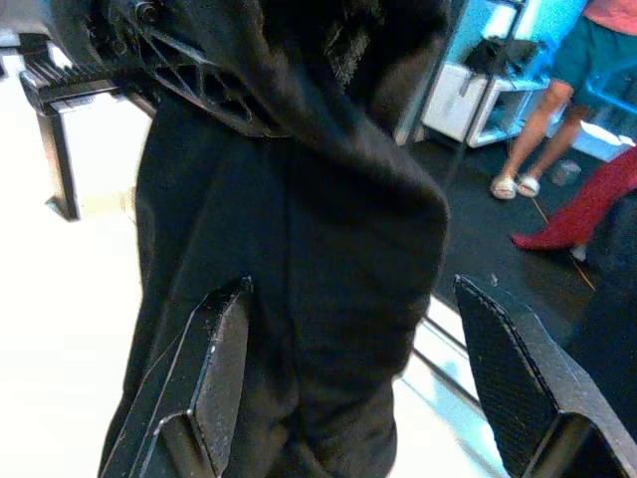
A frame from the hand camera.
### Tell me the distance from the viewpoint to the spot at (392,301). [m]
0.112 metres

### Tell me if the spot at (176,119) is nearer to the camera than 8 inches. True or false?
True

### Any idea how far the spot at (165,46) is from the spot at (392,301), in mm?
87 millimetres

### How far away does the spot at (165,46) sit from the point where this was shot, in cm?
9.5 centimetres

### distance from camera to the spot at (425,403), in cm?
91.9 centimetres

